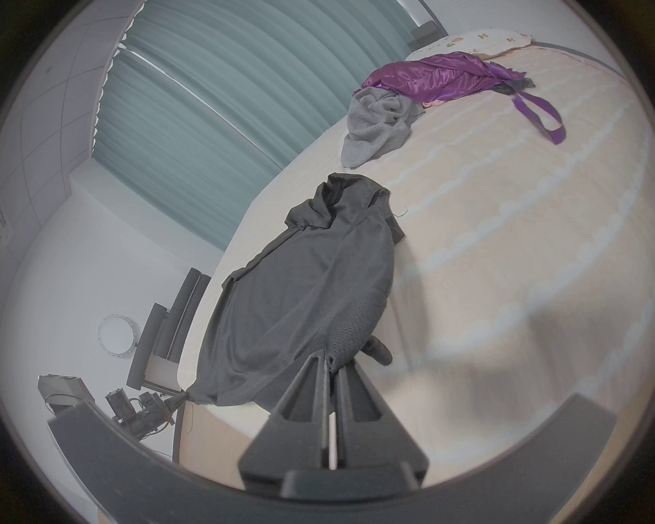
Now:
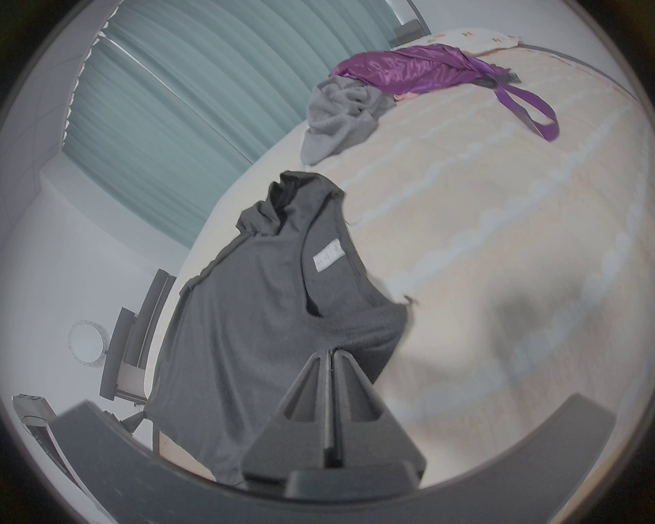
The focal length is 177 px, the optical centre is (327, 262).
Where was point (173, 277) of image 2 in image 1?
[205, 276]
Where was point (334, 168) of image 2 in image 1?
[376, 170]
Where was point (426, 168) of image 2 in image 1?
[457, 170]
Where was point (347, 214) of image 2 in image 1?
[393, 208]
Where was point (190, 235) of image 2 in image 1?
[223, 238]
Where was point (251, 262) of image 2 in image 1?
[303, 252]
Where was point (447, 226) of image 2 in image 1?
[475, 215]
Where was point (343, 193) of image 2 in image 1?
[388, 192]
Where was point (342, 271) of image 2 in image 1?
[392, 253]
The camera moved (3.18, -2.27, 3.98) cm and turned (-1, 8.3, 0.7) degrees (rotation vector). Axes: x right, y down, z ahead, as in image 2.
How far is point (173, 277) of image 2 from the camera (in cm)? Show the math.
Match in image 1: (205, 276)
Lens distortion: too large to triangulate
Depth by eye ~ 182.4 cm
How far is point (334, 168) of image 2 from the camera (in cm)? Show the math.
Match in image 1: (376, 170)
Lens distortion: too large to triangulate
Depth by eye ~ 26.0 cm
